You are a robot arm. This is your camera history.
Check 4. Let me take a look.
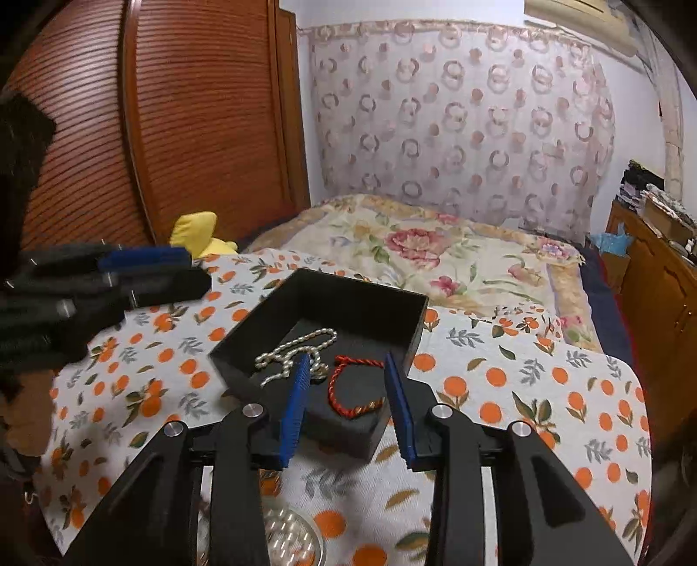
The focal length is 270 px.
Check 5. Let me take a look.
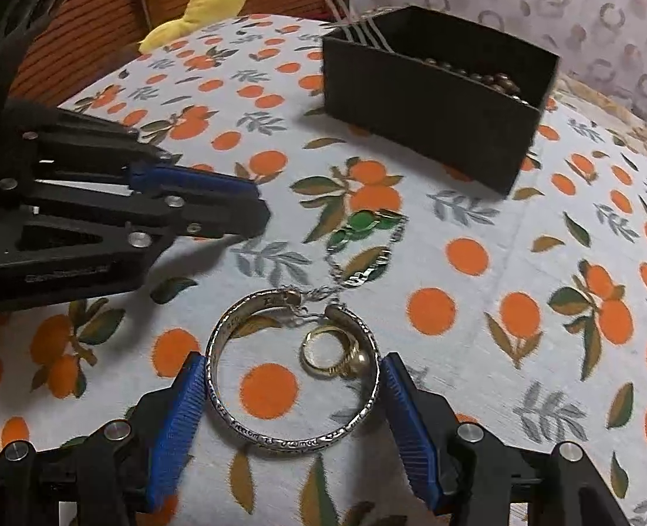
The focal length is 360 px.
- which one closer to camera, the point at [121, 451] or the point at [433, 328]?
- the point at [121, 451]
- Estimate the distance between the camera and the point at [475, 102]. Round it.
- 15cm
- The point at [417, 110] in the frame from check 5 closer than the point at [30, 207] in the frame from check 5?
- nope
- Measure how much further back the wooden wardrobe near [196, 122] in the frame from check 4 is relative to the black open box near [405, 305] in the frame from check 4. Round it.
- 46cm
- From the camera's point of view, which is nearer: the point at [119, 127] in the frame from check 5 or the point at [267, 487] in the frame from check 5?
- the point at [267, 487] in the frame from check 5
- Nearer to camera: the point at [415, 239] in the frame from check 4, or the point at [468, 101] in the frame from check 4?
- the point at [415, 239] in the frame from check 4
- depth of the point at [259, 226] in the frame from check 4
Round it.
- 114cm
